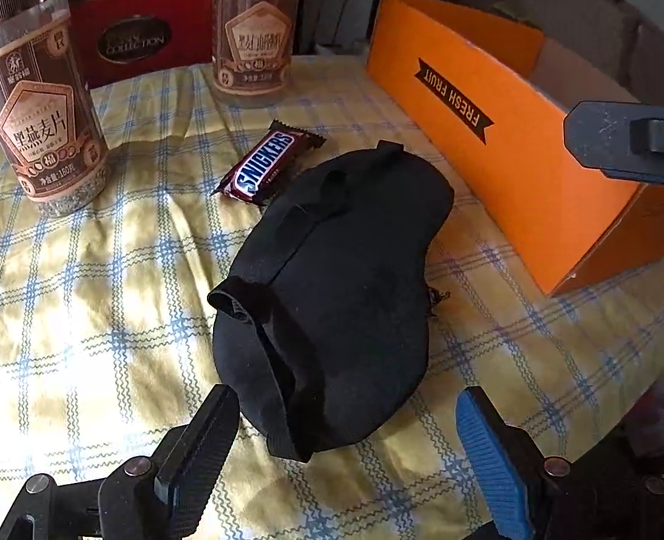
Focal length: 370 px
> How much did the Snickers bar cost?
Can't tell from the photo
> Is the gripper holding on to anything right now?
No, nothing
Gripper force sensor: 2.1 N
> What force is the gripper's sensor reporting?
The gripper's force sensor reports 2.1 N.
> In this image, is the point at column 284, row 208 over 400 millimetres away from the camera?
No
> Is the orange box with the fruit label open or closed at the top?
Open
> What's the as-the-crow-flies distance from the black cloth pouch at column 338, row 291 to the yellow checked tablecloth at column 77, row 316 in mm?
125 millimetres
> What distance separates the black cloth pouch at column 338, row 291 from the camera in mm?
153 millimetres
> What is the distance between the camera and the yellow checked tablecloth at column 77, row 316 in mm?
148 millimetres
